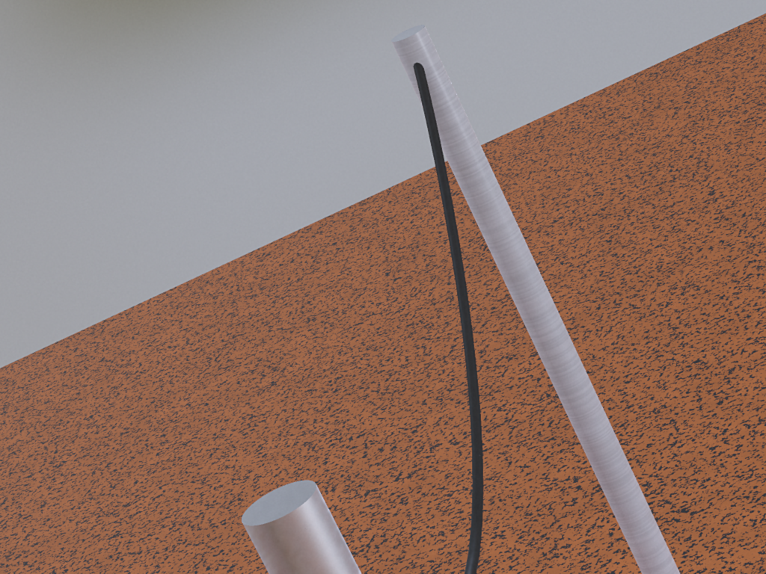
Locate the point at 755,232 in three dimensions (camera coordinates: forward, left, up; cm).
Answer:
(424.8, -61.1, 8.9)

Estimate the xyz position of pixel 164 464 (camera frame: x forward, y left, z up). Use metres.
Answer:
(4.506, 0.379, -0.309)

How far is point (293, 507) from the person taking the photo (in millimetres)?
883

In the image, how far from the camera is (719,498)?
11.083 feet

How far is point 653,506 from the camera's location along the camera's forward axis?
3.448m

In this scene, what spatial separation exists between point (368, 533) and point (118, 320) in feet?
5.973

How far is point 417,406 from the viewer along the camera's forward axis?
13.794 feet

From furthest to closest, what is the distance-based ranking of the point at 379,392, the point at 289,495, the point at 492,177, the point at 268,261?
the point at 268,261 > the point at 379,392 > the point at 492,177 > the point at 289,495

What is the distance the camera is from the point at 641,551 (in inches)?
50.46

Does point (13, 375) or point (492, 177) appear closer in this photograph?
point (492, 177)

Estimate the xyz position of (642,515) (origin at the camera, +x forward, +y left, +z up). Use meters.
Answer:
(1.277, -0.128, -0.113)

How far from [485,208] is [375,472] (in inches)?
110.62

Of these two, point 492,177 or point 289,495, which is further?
point 492,177

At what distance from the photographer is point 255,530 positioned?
0.884 metres

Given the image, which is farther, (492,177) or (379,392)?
(379,392)

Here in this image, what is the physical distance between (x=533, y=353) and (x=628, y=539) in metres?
2.910

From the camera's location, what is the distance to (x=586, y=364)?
4.042 m

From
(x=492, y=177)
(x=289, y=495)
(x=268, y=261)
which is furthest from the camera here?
(x=268, y=261)

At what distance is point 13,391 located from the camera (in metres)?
5.372

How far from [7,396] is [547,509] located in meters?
2.033

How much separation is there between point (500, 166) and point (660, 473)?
1835 millimetres

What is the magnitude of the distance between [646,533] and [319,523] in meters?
0.423

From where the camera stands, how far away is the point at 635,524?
127.7cm
